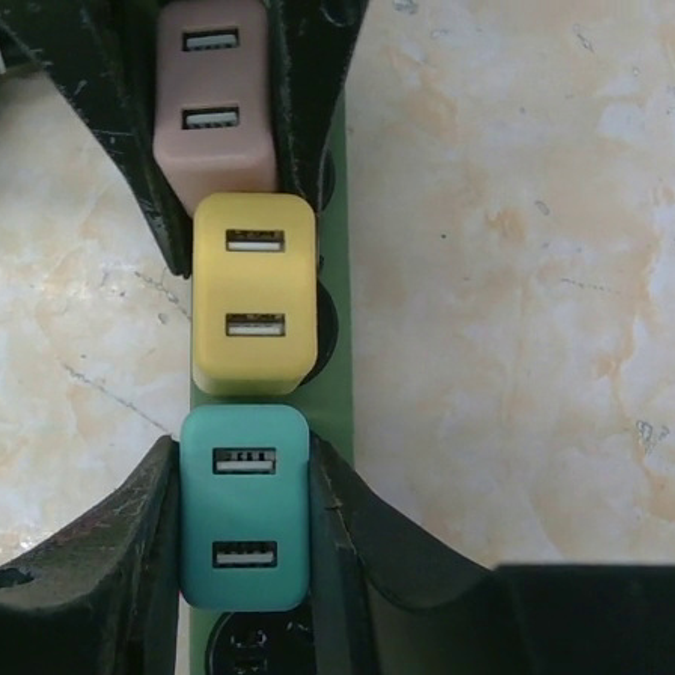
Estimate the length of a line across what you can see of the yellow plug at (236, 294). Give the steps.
Actual size ≈ 2.5 cm
Opposite edges: (193, 294), (315, 294)
Apparent size = 315 - 193 = 122 px
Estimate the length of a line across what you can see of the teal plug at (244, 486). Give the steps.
Actual size ≈ 3.9 cm
Opposite edges: (244, 406), (244, 610)
Apparent size = 610 - 406 = 204 px
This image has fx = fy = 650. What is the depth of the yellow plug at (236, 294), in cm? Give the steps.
Depth = focal length · actual size / apparent size = 650 · 2.5 / 122 = 13.3 cm
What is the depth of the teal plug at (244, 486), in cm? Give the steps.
Depth = focal length · actual size / apparent size = 650 · 3.9 / 204 = 12.4 cm
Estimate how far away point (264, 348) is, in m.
0.134
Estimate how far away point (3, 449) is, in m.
0.221
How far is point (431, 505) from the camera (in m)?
0.224
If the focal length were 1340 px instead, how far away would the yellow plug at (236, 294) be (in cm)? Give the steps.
Depth = focal length · actual size / apparent size = 1340 · 2.5 / 122 = 27.5 cm
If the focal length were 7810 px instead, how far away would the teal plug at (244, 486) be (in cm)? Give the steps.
Depth = focal length · actual size / apparent size = 7810 · 3.9 / 204 = 149.3 cm
